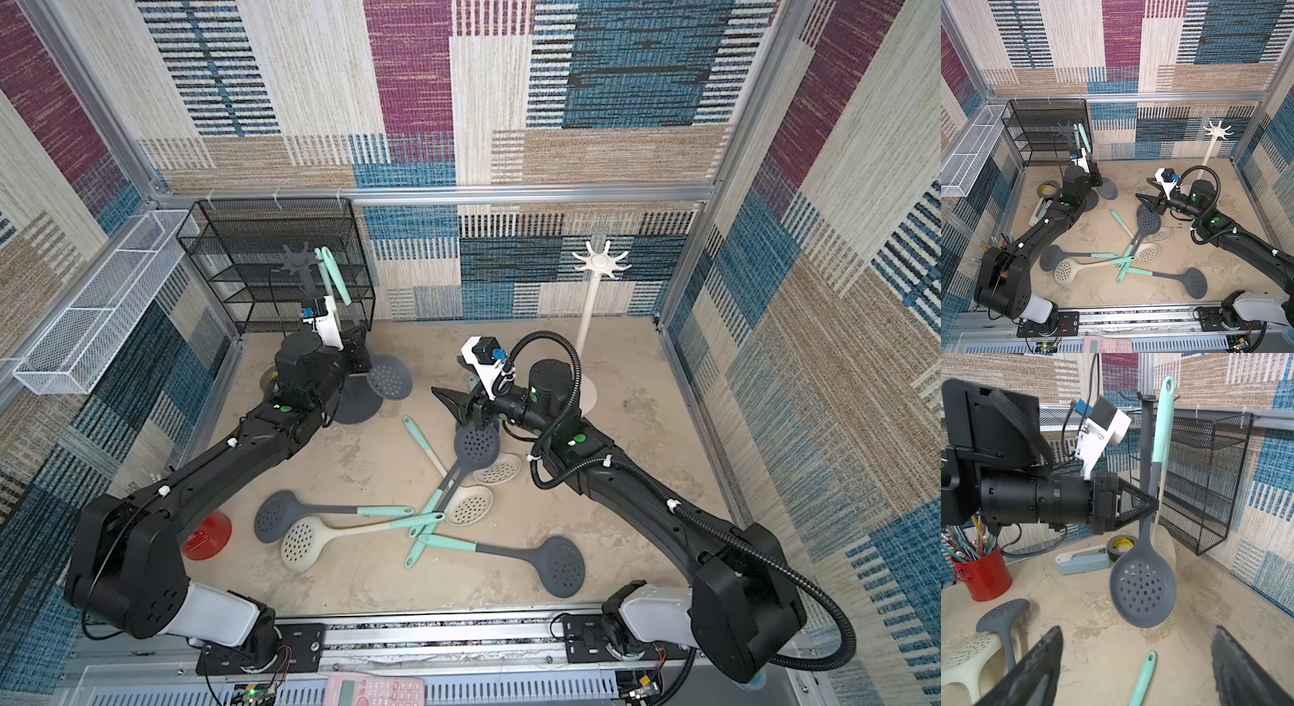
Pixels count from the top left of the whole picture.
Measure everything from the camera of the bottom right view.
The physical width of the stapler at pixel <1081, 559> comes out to 65 mm.
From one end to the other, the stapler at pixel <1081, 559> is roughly 143 mm.
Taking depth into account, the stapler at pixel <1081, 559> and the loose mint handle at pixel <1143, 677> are 322 mm apart.
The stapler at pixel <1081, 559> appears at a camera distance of 569 mm.
